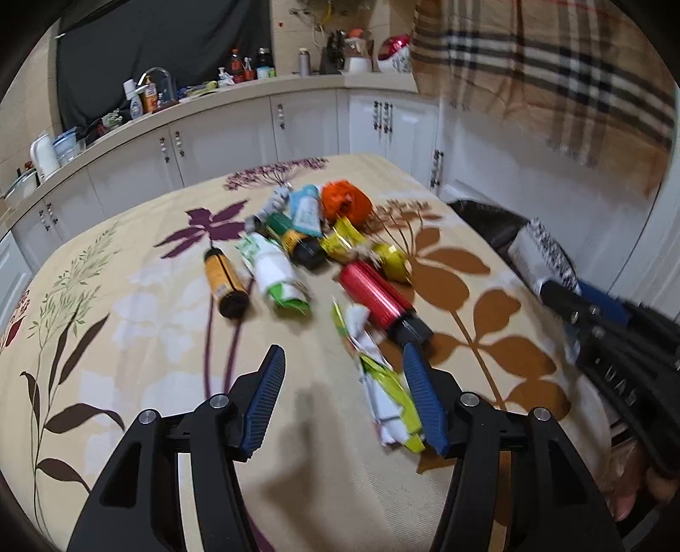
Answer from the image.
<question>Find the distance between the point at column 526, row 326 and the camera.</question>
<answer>154mm.</answer>
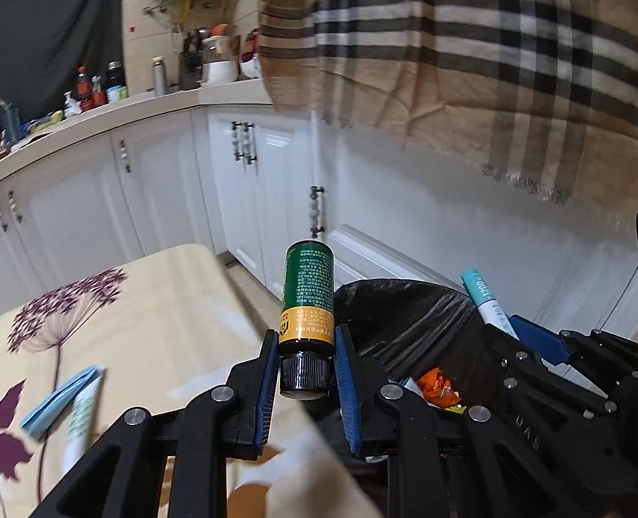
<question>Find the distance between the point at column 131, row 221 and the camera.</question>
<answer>886mm.</answer>
